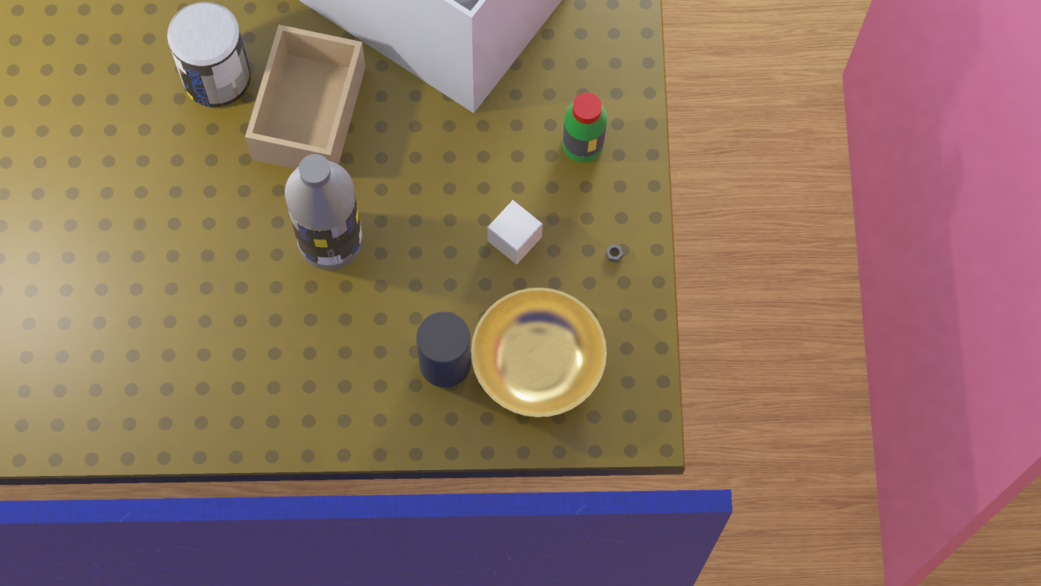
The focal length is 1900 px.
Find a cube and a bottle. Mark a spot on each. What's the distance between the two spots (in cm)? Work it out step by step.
Cube: at (514, 232), depth ≈ 196.7 cm
Bottle: at (584, 128), depth ≈ 196.9 cm
Gap across the image ≈ 13.0 cm
Depth gap = 196.9 − 196.7 = 0.2 cm
Distance = √(gap across the image² + depth gap²) = √(13.0² + 0.2²) = 13.0 cm
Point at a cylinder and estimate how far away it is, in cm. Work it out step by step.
Pixel: (444, 349)
Edges: (418, 350), (470, 348)
Span in pixels = √((470 − 418)² + (350 − 348)²) = 52 px
Physical span ≈ 5.1 cm
Distance = focal length × physical span ÷ span in pixels = 1900 × 5.1 ÷ 52 = 186.3 cm
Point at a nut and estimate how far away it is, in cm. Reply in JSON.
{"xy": [615, 248], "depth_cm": 200.2}
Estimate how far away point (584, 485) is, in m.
2.65
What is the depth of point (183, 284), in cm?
198.6
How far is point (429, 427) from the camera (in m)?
1.94
